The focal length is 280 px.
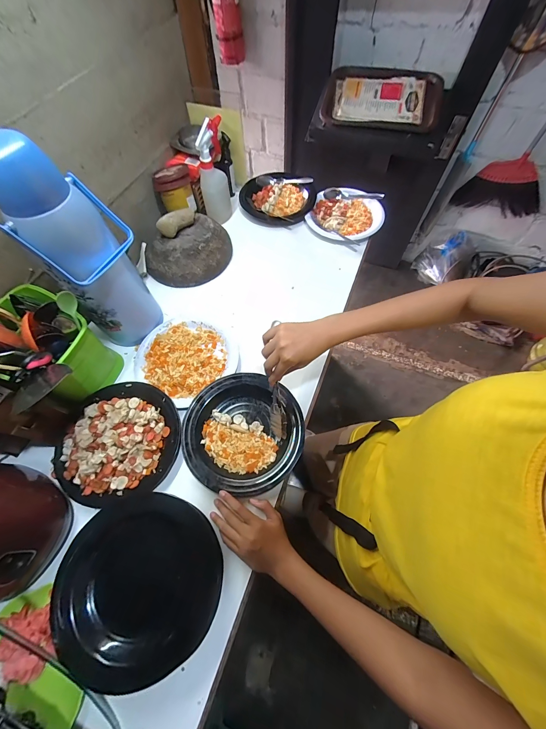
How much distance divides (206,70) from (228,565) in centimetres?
107.7

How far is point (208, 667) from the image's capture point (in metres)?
0.415

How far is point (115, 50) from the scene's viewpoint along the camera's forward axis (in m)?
0.536

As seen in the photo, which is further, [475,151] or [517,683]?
[475,151]

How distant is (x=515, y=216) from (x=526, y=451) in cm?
171.3

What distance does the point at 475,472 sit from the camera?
21.1cm

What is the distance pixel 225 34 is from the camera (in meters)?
1.171

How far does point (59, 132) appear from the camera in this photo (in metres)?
0.486

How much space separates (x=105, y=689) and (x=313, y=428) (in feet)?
3.530

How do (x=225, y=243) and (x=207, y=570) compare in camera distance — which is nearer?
(x=207, y=570)

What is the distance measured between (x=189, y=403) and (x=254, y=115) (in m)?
1.687

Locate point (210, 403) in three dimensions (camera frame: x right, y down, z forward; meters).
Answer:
(-0.126, 0.077, 0.563)

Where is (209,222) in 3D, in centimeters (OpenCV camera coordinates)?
(-16.7, -37.2, 74.0)

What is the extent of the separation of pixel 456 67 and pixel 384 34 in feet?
0.964

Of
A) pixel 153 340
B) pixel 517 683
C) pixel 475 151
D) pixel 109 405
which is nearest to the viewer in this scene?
pixel 517 683

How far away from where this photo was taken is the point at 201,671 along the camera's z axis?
0.411 meters

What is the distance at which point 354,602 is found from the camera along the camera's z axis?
365mm

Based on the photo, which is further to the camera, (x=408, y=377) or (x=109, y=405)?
(x=408, y=377)

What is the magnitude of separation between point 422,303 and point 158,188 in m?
0.660

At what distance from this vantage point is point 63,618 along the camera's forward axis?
0.385 meters

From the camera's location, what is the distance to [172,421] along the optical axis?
1.803ft

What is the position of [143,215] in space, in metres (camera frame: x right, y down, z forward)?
(-0.330, -0.378, 0.716)

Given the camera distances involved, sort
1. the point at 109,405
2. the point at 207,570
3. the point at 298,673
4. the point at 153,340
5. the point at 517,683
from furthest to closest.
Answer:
the point at 298,673 > the point at 153,340 > the point at 109,405 > the point at 207,570 > the point at 517,683
